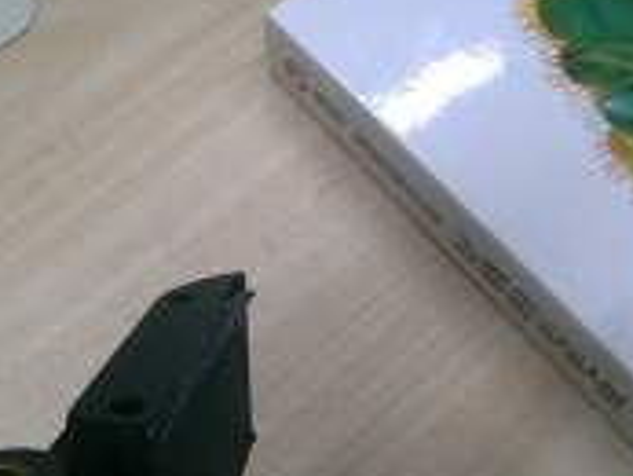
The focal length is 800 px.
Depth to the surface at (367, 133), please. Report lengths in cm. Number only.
14.0
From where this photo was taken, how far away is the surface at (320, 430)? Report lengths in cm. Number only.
12.4
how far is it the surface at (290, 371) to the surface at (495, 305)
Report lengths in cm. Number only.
3.7
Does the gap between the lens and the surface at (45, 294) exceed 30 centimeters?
No.
